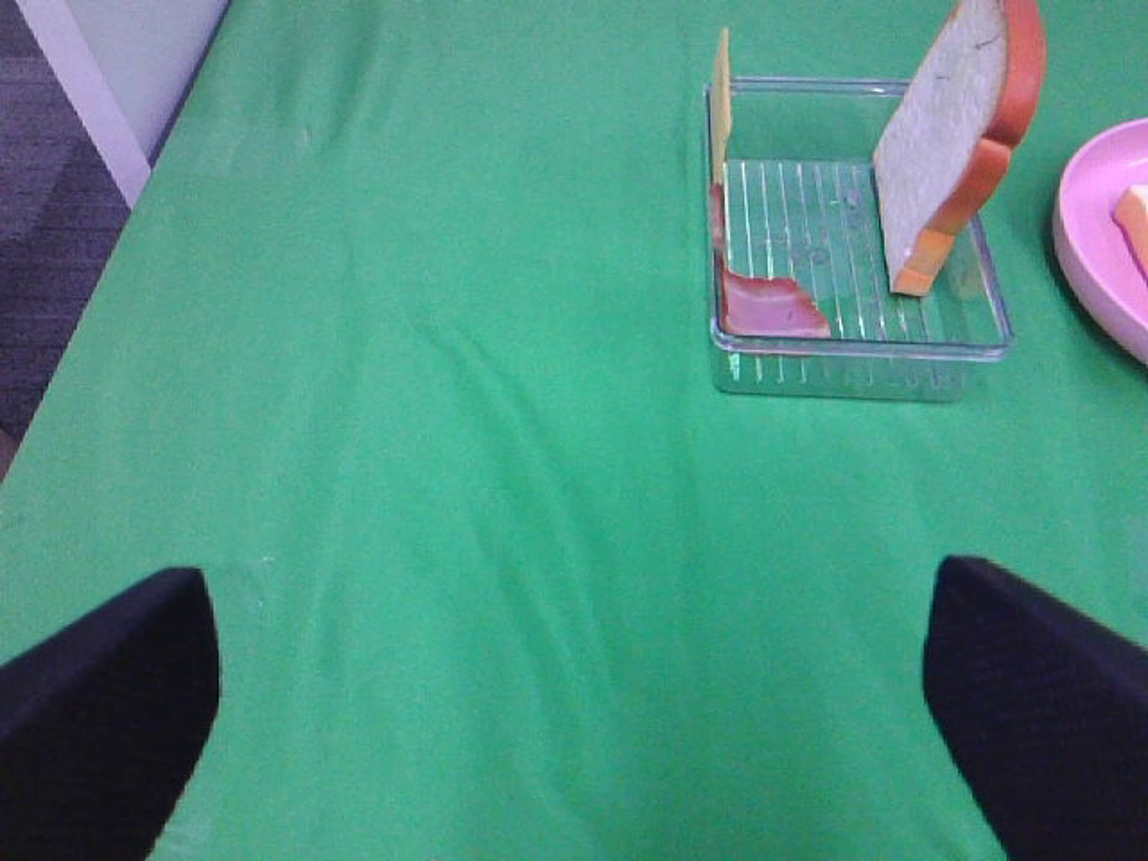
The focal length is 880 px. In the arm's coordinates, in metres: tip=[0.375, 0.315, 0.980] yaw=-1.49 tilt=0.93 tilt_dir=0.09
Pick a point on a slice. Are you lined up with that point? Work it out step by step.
Slice: at (942, 153)
Where the gripper would land if it went straight down: (559, 838)
Gap right in the picture ≈ 0.183 m
Gap up in the picture ≈ 0.293 m
Picture right, in the arm's axes = (cos(yaw), sin(yaw)) = (cos(-1.49), sin(-1.49)) = (0.081, -0.997)
Picture up, in the arm's axes = (-sin(yaw), cos(yaw)) = (0.997, 0.081)
Move = gap right × picture right + gap up × picture up = 0.183 × (0.081, -0.997) + 0.293 × (0.997, 0.081) = (0.307, -0.159) m
New position = tip + move = (0.375, 0.315) + (0.307, -0.159) = (0.682, 0.156) m
Distance to move = √(0.307² + (-0.159)²) = 0.346 m
Lined up (within 0.02 m)? 0.346 ≥ 0.02, so no
